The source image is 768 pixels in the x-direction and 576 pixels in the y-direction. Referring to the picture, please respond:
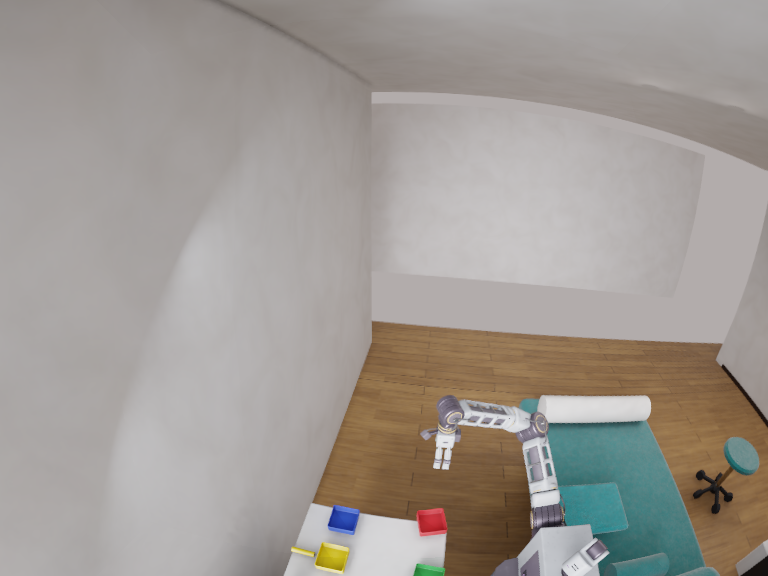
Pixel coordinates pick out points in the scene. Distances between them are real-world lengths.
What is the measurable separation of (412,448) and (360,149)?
2.67 meters

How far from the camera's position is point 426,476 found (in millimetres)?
2502

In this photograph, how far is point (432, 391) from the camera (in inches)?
136.32

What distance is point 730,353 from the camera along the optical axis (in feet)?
10.41

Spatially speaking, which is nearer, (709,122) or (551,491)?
(551,491)

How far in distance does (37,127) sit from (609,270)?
7.11 meters

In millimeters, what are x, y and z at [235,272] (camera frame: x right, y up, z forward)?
(-563, 59, 1228)

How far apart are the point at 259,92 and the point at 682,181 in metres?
6.99

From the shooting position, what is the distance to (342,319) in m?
2.84

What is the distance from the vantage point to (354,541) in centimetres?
120.9

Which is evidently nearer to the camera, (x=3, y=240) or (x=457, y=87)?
(x=3, y=240)

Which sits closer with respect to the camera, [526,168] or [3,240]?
[3,240]

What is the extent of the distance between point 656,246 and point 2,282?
7621 mm

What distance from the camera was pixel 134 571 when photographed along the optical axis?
1.894ft

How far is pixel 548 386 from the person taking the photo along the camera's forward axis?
344.8 cm

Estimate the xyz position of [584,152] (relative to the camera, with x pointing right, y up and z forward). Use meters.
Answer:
(3.344, 2.260, 4.785)

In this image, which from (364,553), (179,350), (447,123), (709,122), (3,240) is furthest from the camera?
(447,123)

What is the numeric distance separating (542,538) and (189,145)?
1614mm

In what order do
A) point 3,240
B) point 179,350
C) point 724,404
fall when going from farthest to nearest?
point 724,404
point 179,350
point 3,240

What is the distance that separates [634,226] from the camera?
16.679 ft

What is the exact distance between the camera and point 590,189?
197.57 inches

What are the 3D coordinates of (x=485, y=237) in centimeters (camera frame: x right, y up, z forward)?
(175.1, 87.1, 574.3)

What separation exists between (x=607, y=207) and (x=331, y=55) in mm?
5373
